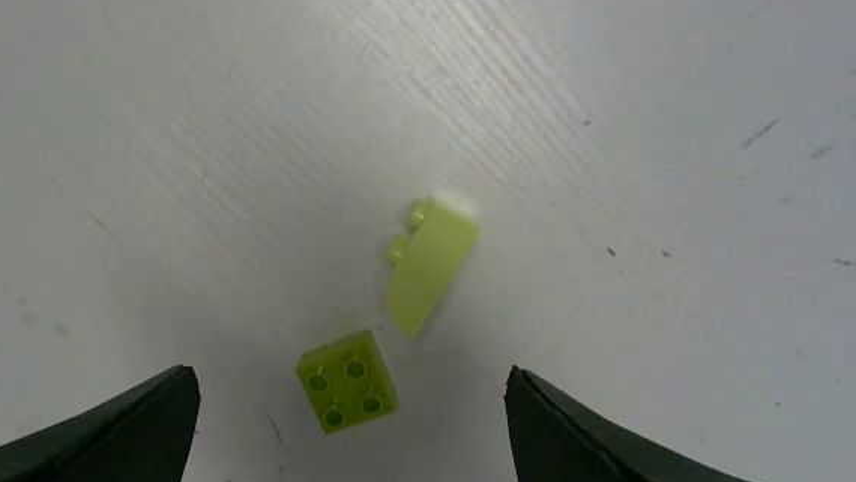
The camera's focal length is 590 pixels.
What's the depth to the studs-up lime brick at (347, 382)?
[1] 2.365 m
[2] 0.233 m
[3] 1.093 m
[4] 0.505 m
[2] 0.233 m

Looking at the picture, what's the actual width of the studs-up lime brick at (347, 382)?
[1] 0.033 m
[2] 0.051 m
[1] 0.033 m

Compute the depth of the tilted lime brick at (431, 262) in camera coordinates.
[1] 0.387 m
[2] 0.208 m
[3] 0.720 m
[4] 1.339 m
[2] 0.208 m

